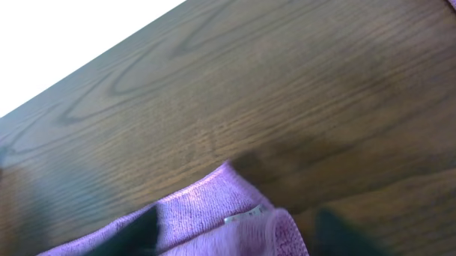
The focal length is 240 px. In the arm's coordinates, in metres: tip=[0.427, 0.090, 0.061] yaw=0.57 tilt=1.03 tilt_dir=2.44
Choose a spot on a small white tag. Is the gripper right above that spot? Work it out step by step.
Small white tag: pixel (260, 209)
Spot straight below the gripper: (282, 240)
Gap right in the picture: about -0.015 m
Gap up in the picture: about 0.021 m
Picture right, in the arm's axes = (cos(yaw), sin(yaw)) = (cos(0.57), sin(0.57)) = (0.842, 0.540)
Picture up, in the arm's axes = (-sin(yaw), cos(yaw)) = (-0.540, 0.842)
Move = gap right * picture right + gap up * picture up = -0.015 * (0.842, 0.540) + 0.021 * (-0.540, 0.842) = (-0.024, 0.010) m
Target = tip + move = (0.427, 0.090) + (-0.024, 0.010) = (0.403, 0.100) m
Length of the move = sqrt((-0.024)^2 + 0.010^2) = 0.026 m
Lined up (within 0.02 m)? 0.026 >= 0.02, so no
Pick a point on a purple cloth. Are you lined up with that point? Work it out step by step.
Purple cloth: pixel (255, 242)
Spot straight below the gripper: (282, 240)
Gap right in the picture: about -0.017 m
Gap up in the picture: about 0.000 m
Picture right, in the arm's axes = (cos(yaw), sin(yaw)) = (cos(0.57), sin(0.57)) = (0.842, 0.540)
Picture up, in the arm's axes = (-sin(yaw), cos(yaw)) = (-0.540, 0.842)
Move = gap right * picture right + gap up * picture up = -0.017 * (0.842, 0.540) + 0.000 * (-0.540, 0.842) = (-0.014, -0.009) m
Target = tip + move = (0.427, 0.090) + (-0.014, -0.009) = (0.413, 0.081) m
Length of the move = sqrt((-0.014)^2 + (-0.009)^2) = 0.017 m
Lined up (within 0.02 m)? 0.017 < 0.02, so yes
